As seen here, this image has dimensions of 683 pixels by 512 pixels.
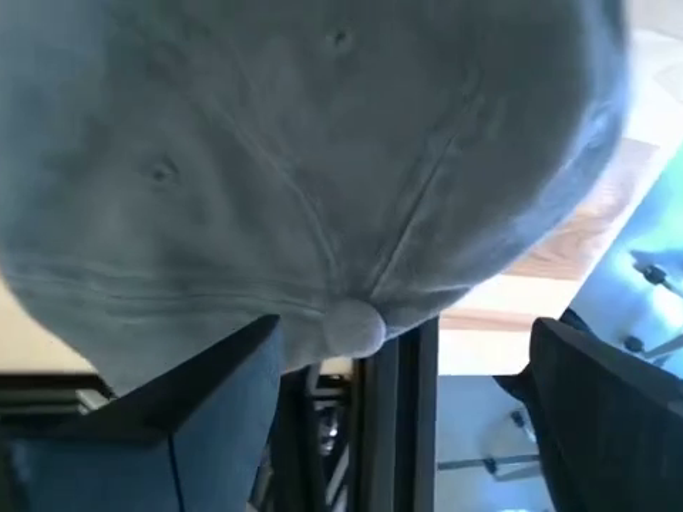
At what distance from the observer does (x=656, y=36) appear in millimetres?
172

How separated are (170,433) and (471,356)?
253 mm

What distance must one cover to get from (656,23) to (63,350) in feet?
0.988

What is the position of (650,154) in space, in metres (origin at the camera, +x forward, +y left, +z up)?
(0.207, -0.146, 0.048)

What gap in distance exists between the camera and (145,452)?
0.158 ft

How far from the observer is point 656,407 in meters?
0.061

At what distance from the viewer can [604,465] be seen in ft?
0.241

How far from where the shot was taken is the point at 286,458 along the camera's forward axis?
24.6 centimetres

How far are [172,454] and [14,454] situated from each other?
0.061ft

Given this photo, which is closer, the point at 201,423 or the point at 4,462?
the point at 4,462

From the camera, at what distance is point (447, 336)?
264mm

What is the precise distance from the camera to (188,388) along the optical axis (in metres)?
0.067

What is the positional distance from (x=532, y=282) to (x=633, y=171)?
7.5 cm

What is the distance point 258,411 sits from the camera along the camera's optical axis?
7.8 cm

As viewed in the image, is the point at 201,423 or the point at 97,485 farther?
the point at 201,423

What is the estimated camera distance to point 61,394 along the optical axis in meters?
0.255

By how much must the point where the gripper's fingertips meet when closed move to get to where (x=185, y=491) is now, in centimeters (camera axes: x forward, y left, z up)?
(-5.2, 3.6, -1.0)

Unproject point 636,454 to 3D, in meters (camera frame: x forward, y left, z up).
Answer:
(0.065, -0.044, -0.030)

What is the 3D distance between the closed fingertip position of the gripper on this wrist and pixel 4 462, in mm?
83

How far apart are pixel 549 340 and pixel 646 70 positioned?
152mm

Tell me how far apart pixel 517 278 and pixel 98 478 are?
236 mm

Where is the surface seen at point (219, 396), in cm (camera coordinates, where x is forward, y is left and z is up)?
(6.4, 1.6, -1.9)
